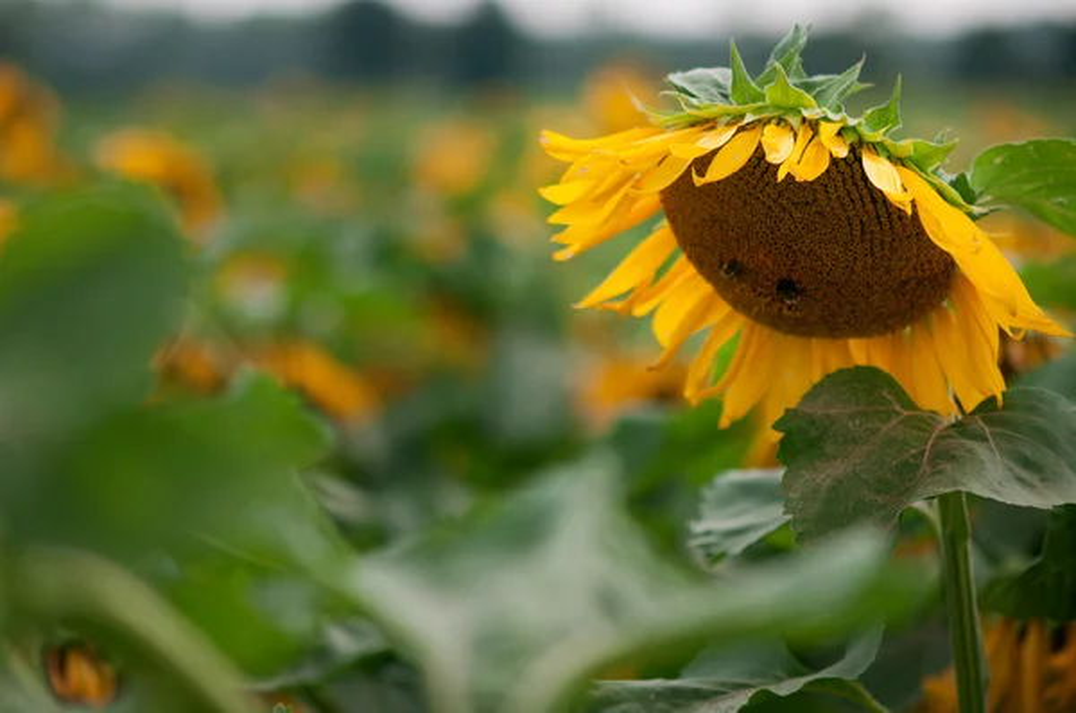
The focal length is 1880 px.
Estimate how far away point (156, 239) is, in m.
0.623
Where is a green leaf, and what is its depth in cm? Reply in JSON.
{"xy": [737, 513], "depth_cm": 94.3}
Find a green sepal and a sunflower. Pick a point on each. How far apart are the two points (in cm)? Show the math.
Green sepal: at (834, 86), depth ≈ 88.7 cm
Sunflower: at (793, 242), depth ≈ 86.8 cm
Offset across the image ≈ 7.8 cm
Depth offset = 88.7 − 86.8 = 1.9 cm
Total distance = √(offset across the image² + depth offset²) = √(7.8² + 1.9²) = 8.0 cm
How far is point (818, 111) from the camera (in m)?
0.861
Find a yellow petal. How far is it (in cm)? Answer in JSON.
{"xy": [978, 260], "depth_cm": 85.1}
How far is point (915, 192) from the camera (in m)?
0.845
